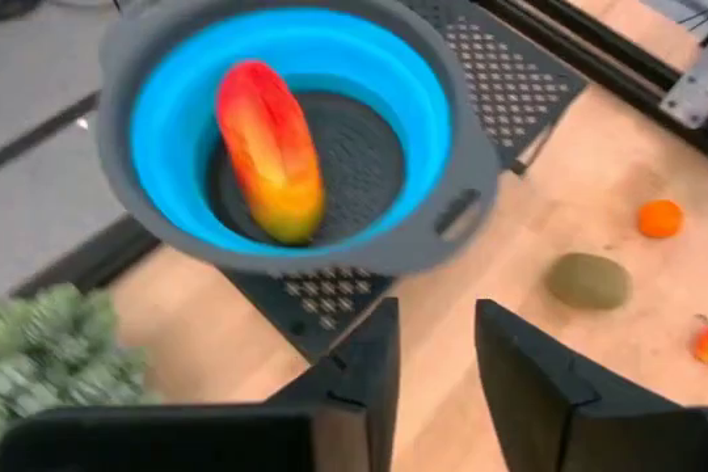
What's the z-distance of the green bushy plant at pixel (45, 354) from the camera? Roughly is fine.
The green bushy plant at pixel (45, 354) sits about 10 inches away.
What's the z-distance of the large red-yellow fruit at pixel (269, 150) from the camera? Roughly is fine.
The large red-yellow fruit at pixel (269, 150) sits about 9 inches away.
What's the minimum gripper opening that fits around the large red-yellow fruit at pixel (269, 150)? Roughly is fine.
I'd put it at 2 inches.
